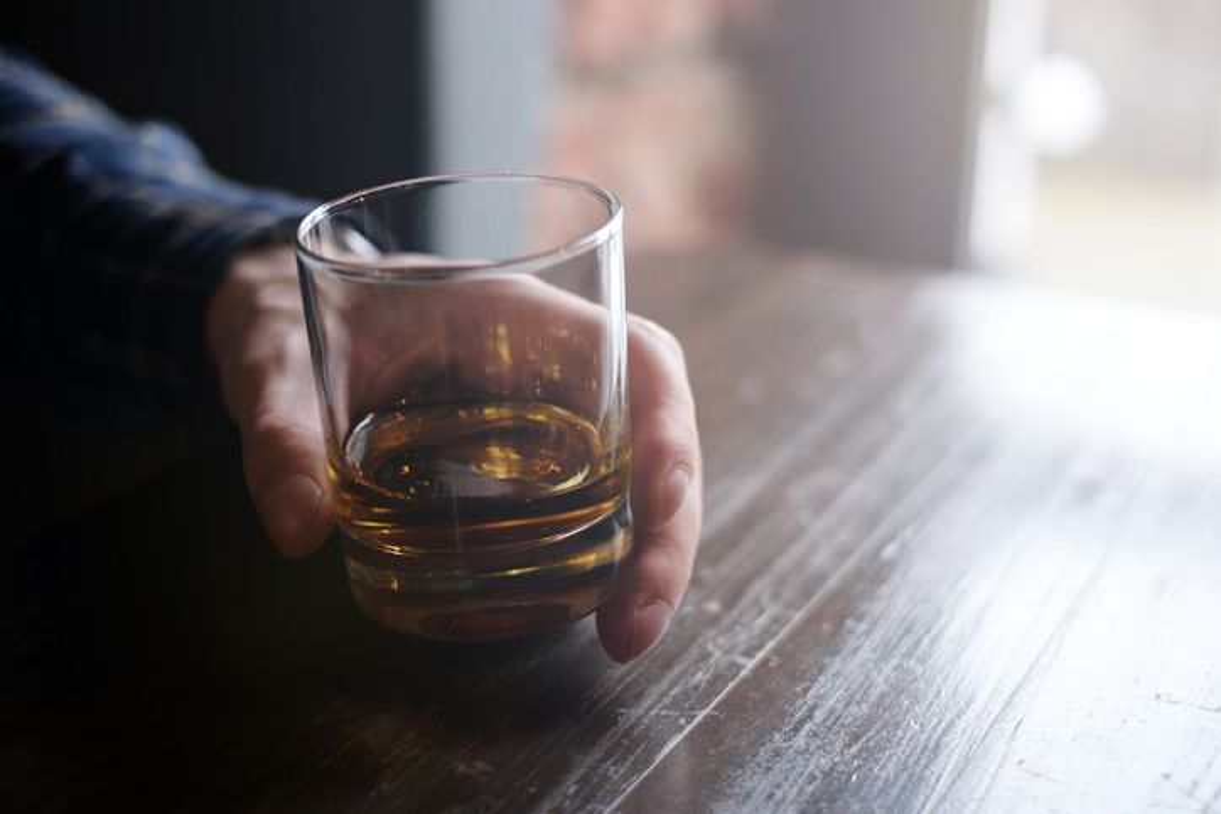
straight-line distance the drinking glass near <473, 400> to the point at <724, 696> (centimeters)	9.3
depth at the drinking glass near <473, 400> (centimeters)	39.7
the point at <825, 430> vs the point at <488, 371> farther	point at <825, 430>
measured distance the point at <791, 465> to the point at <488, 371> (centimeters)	14.1
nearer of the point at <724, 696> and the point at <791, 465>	point at <724, 696>
